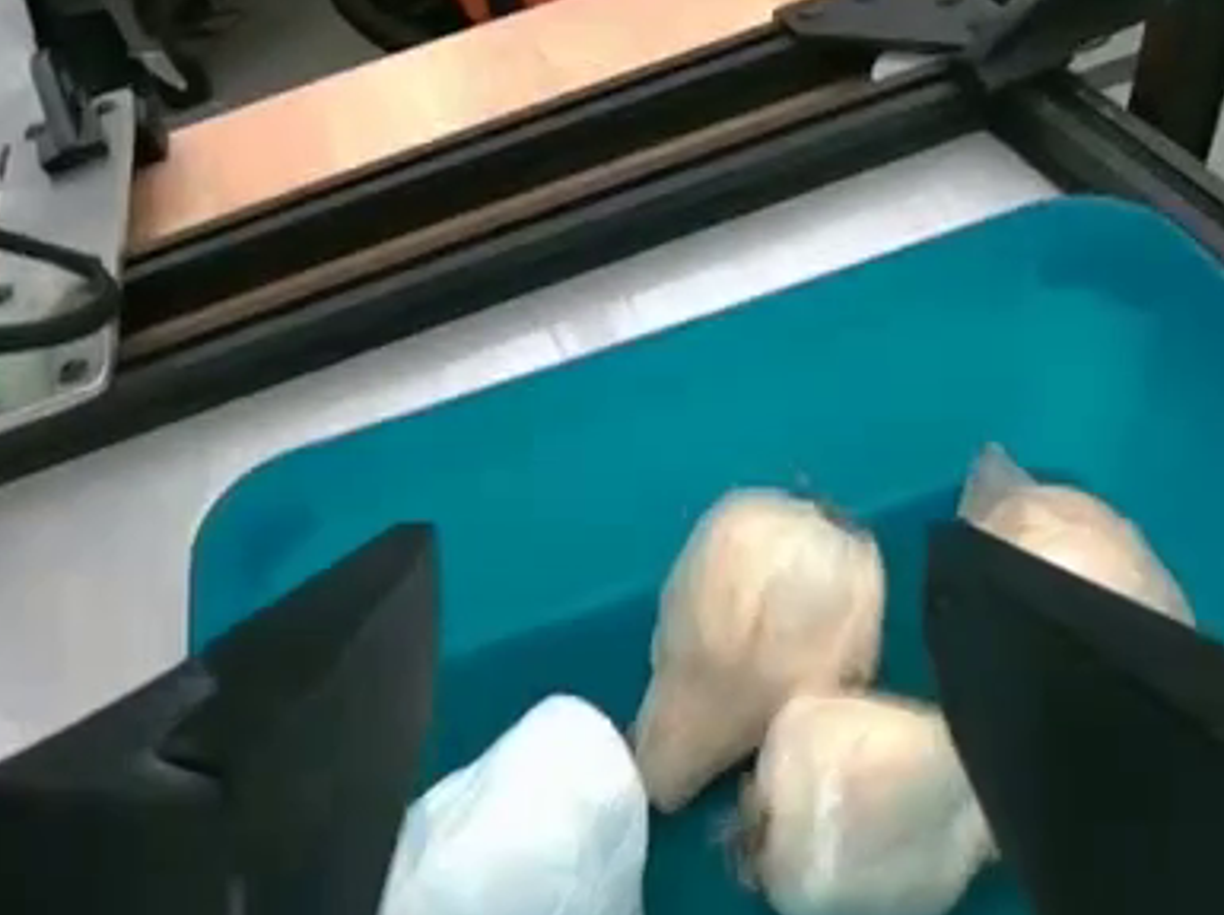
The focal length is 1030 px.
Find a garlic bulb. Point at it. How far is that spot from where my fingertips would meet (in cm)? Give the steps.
Where the fingertips would meet: at (688, 560), depth ≈ 10.9 cm
Garlic bulb: at (770, 595), depth ≈ 18.1 cm
Ahead = object depth - fingertip depth = 18.1 - 10.9 = 7.2 cm
Right of the fingertips ≈ 2.1 cm
Down from the fingertips ≈ 1.9 cm
Total distance = √(ahead² + right² + down²) = √(7.2² + 2.1² + 1.9²) = 7.7 cm
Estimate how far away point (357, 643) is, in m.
0.077
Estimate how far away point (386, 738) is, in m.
0.085
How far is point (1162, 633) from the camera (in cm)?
7.9
